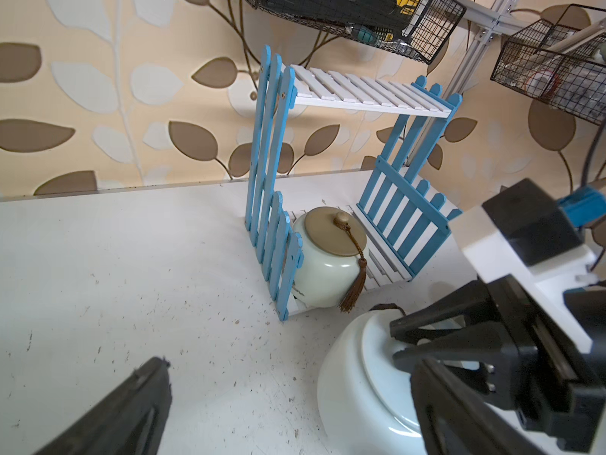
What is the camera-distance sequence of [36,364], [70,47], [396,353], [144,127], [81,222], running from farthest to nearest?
[144,127] → [81,222] → [70,47] → [36,364] → [396,353]

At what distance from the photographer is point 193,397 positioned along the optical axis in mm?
296

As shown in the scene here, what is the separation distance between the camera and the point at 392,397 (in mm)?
218

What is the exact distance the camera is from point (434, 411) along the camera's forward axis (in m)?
0.084

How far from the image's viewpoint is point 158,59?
16.31 inches

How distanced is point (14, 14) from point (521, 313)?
630mm

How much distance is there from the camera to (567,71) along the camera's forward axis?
50.3 centimetres

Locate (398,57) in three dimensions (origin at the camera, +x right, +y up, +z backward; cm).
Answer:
(25.0, 42.1, -67.8)

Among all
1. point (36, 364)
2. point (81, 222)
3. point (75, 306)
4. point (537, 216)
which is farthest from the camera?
point (81, 222)

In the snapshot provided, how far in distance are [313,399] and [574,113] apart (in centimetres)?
68.3

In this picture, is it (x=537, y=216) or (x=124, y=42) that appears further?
(x=124, y=42)

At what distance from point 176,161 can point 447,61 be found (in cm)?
76.7

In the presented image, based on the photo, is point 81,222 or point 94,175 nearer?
point 81,222

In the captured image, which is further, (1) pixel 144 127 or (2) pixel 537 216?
(1) pixel 144 127

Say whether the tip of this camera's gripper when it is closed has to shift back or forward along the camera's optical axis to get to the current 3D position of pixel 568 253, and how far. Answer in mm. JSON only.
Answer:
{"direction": "forward", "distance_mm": 42}

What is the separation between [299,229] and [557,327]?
0.274 m

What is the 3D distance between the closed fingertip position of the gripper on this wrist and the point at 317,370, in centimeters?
29.4

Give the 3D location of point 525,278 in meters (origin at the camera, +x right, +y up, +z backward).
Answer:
(0.124, -0.027, -0.147)

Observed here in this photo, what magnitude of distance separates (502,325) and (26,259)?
1.853ft

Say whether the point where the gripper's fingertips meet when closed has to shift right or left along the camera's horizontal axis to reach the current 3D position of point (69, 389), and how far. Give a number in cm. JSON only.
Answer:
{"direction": "left", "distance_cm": 25.4}

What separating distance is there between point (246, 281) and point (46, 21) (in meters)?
0.442

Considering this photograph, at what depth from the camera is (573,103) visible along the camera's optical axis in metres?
0.502

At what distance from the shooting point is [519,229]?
136mm

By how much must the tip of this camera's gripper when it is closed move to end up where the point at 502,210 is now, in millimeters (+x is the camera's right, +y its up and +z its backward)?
(113, 59, -48)

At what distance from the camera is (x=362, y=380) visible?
9.06 inches

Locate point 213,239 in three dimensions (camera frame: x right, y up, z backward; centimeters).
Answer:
(-16.7, -2.0, -46.5)

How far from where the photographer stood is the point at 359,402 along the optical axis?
0.226 meters
